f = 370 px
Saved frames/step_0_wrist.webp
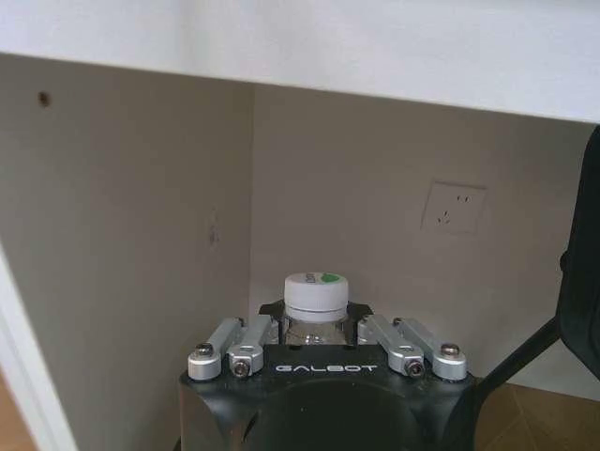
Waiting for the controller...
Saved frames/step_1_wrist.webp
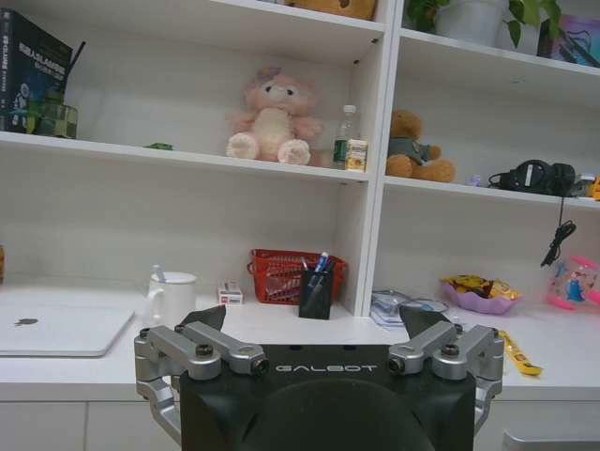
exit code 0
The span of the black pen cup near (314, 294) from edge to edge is 69 mm.
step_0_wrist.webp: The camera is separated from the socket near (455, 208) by 556 mm.
